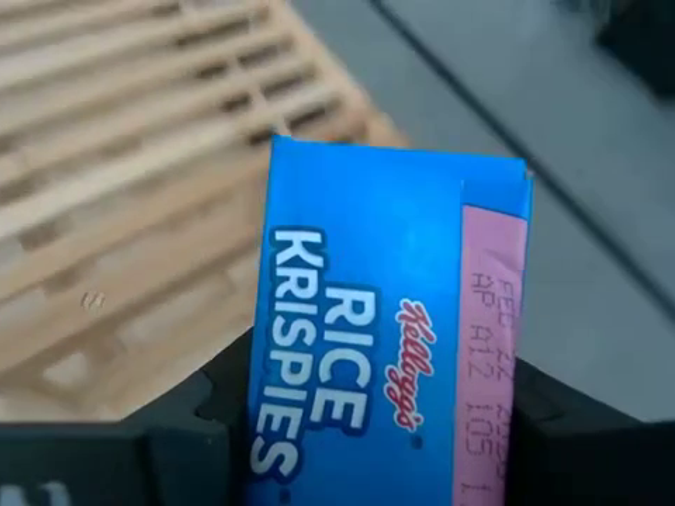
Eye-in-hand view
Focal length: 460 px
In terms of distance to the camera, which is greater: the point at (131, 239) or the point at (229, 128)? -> The point at (229, 128).
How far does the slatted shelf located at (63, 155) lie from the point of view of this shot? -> About 21.9 centimetres.
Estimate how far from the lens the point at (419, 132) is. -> About 164.8 centimetres.
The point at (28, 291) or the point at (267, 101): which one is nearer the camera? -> The point at (28, 291).
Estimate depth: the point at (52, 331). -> About 18.8 centimetres.
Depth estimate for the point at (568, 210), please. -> About 167.3 centimetres.
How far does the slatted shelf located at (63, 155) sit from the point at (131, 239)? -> About 5.7 centimetres.
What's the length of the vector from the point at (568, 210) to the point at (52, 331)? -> About 177.3 centimetres.
